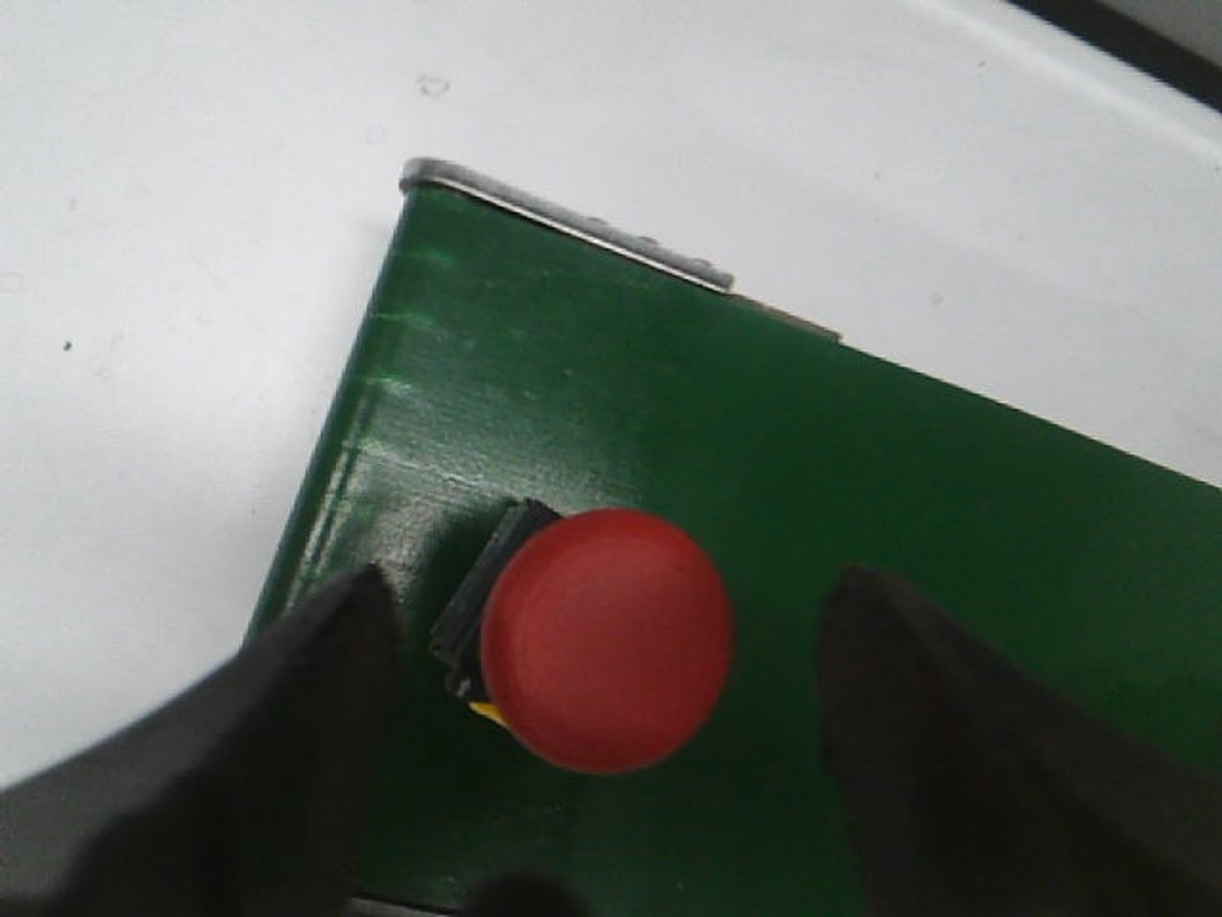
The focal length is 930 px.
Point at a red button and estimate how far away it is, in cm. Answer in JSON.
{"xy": [608, 629], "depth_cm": 14.4}
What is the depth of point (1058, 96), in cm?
34.7
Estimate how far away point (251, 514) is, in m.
0.258
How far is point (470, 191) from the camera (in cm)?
21.0
